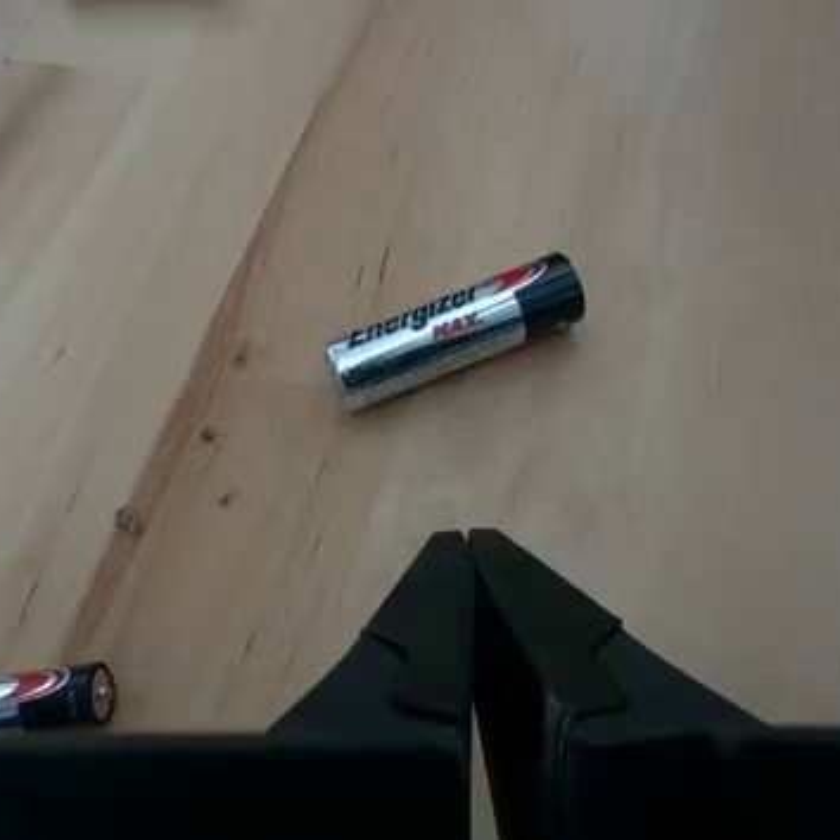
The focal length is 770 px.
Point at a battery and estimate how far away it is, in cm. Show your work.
Pixel: (525, 304)
Endpoints: (336, 377), (579, 282)
Apparent size = √((579 − 336)² + (377 − 282)²) = 261 px
Real size ≈ 4.9 cm
Distance = focal length × real size / apparent size = 770 × 4.9 / 261 = 14.5 cm
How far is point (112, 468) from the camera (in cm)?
14.9
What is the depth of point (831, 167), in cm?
16.6
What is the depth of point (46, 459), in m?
0.152
